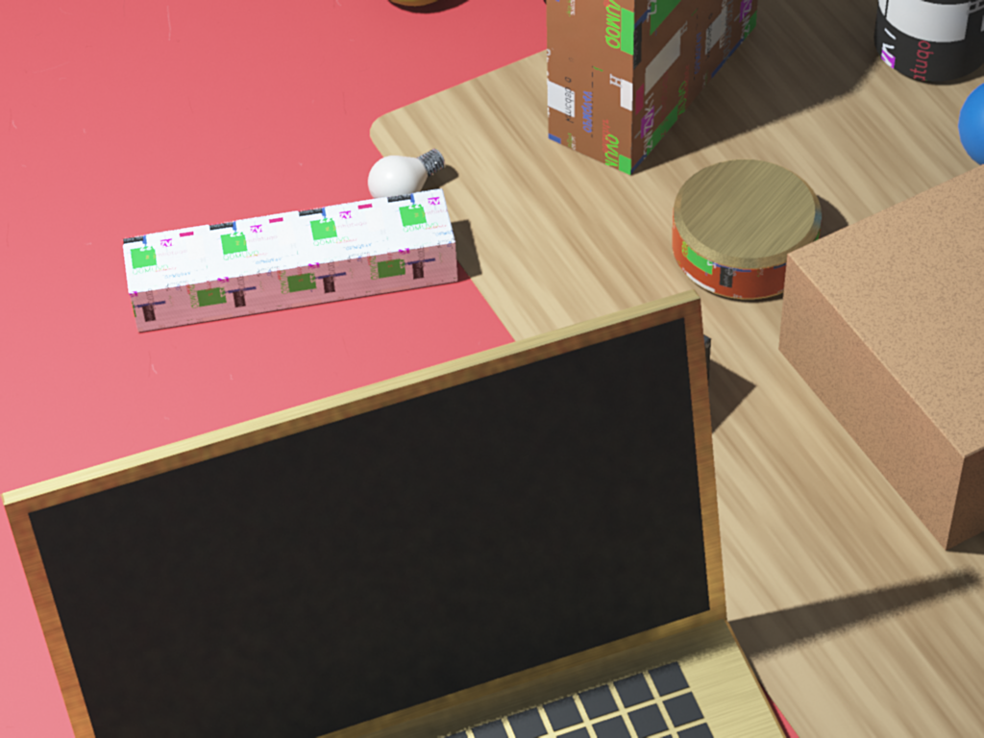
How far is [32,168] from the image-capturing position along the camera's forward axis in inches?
58.99

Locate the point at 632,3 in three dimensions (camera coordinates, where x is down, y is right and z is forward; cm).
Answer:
(-20.3, 7.8, 137.0)

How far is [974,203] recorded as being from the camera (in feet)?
4.412

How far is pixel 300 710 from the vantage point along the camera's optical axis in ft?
3.953

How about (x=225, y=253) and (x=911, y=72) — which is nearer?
(x=225, y=253)

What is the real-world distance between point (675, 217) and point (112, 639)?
44.4cm

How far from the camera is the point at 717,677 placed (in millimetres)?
1243

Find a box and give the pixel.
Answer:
(289, 259)

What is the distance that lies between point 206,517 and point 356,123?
0.451 metres

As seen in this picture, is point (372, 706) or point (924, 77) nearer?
point (372, 706)

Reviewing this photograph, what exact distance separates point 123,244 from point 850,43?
0.475 m

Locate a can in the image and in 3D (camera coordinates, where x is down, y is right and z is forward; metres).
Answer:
(743, 226), at (-0.081, 0.143, 1.403)

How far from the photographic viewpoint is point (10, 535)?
1.327m

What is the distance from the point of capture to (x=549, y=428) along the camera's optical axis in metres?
1.159

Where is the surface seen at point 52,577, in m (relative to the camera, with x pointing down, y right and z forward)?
(0.094, -0.199, 1.113)

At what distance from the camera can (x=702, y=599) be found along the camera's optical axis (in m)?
1.252

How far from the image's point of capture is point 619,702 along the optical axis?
123.6 cm

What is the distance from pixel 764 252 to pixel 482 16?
0.946 ft

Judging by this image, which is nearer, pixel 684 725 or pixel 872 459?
pixel 684 725
